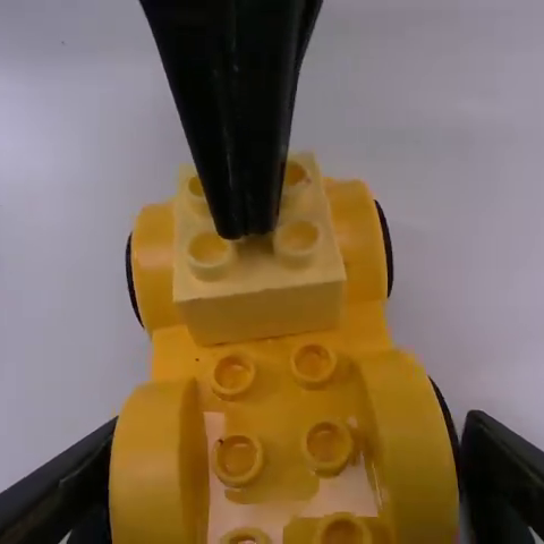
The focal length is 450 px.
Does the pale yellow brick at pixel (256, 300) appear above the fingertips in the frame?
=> yes
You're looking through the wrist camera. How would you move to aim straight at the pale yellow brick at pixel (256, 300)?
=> 0.9 cm left, 3.2 cm up
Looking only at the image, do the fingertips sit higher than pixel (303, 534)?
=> yes
